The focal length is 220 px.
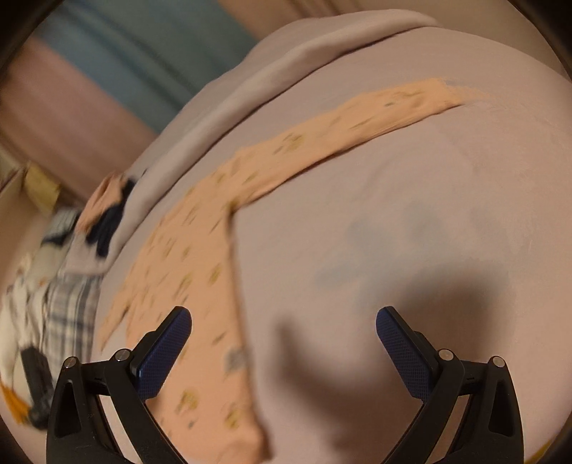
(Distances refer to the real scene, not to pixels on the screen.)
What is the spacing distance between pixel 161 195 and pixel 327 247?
1.712ft

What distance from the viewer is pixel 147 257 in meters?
0.359

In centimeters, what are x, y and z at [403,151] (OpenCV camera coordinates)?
(11.6, -9.2, 18.0)

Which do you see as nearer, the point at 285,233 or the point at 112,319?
the point at 285,233

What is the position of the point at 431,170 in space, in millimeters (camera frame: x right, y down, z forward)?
(130, -67, 156)

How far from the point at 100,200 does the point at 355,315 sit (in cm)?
77.8

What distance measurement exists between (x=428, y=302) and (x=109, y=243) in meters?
0.838

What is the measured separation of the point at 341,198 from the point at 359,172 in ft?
0.114

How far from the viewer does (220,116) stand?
0.423 meters

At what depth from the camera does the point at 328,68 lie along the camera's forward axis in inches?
14.40

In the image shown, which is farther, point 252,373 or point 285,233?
point 285,233

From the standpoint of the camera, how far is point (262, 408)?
14.3cm

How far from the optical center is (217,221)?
0.887 ft

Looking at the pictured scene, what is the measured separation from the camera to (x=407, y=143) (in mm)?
181

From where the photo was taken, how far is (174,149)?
17.90 inches

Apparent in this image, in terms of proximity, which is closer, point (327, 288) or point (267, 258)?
point (327, 288)

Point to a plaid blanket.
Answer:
(67,307)

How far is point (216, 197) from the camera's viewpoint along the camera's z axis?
0.296 metres
